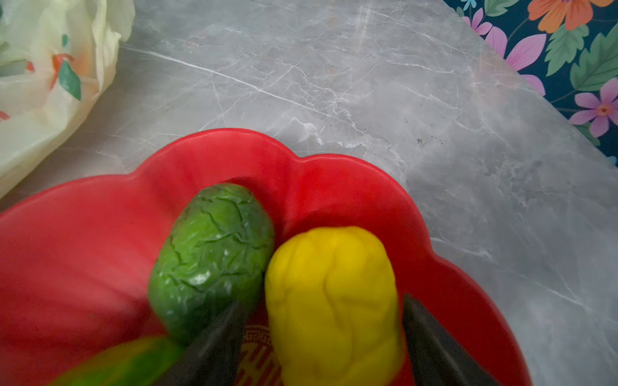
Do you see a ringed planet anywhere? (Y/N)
N
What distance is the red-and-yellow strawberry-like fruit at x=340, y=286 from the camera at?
I don't see the red-and-yellow strawberry-like fruit anywhere in the frame.
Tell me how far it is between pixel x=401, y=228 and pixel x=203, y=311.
about 4.0 inches
